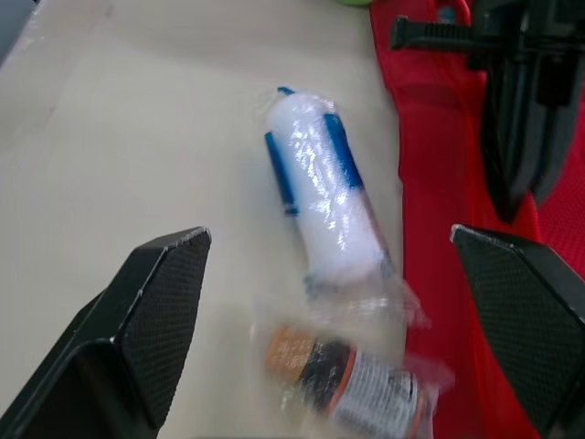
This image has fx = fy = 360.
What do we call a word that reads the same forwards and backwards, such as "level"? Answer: A word that reads the same in both directions is called a palindrome.
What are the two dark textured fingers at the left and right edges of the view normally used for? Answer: They are normally used for gripping and holding objects.
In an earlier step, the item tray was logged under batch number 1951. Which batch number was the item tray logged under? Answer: The item tray was logged under batch number 1951.
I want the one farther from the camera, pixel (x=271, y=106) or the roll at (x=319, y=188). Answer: pixel (x=271, y=106)
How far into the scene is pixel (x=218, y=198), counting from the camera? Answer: 16.3 centimetres
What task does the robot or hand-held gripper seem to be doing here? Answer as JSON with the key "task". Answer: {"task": "picking up small plastic-wrapped items from a pale surface"}
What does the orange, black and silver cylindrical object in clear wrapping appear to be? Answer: It appears to be a battery, or a pack of batteries, in clear plastic.
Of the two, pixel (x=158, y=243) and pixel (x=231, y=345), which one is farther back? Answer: pixel (x=231, y=345)
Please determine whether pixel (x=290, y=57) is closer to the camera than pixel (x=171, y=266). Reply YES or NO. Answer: NO
